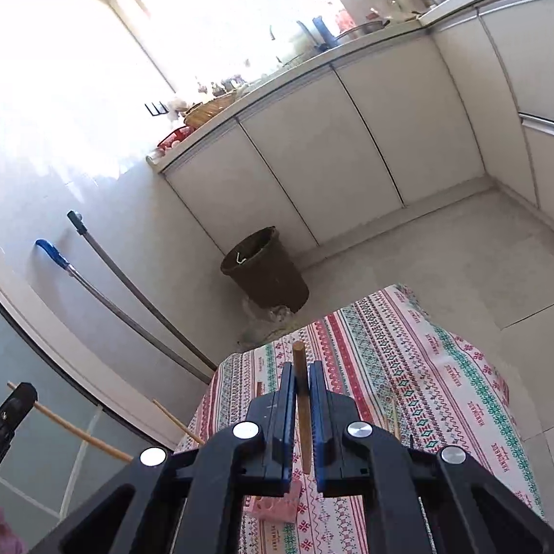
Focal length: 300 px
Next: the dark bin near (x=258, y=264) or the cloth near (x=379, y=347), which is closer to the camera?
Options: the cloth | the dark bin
the cloth
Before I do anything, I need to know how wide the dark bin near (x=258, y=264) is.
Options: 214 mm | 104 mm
214 mm
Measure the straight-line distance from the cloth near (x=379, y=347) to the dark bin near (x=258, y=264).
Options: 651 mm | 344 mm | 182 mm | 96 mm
651 mm
